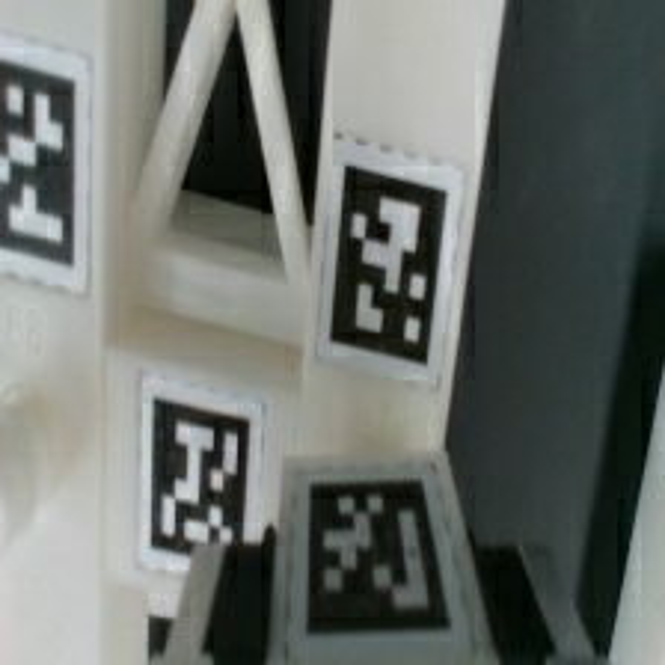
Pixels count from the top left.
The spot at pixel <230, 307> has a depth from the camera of 100 mm.
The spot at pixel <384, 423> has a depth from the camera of 95 mm.
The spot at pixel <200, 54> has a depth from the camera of 100 mm.
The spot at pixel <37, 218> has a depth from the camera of 90 mm.
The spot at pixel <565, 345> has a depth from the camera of 198 mm.
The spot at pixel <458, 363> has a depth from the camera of 200 mm.
